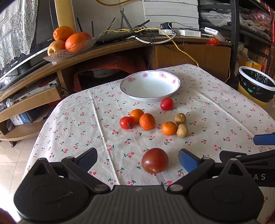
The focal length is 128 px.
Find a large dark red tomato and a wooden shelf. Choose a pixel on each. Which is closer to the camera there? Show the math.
Large dark red tomato: pixel (155, 160), depth ≈ 17.3 cm
Wooden shelf: pixel (119, 46), depth ≈ 40.4 cm
Comparison: 17.3 < 40.4
Closer: large dark red tomato
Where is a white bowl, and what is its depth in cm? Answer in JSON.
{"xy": [150, 86], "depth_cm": 39.2}
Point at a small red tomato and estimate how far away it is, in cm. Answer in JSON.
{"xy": [166, 103], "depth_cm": 29.5}
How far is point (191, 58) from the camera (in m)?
0.460
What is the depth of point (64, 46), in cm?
35.1
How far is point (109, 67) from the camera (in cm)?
48.1
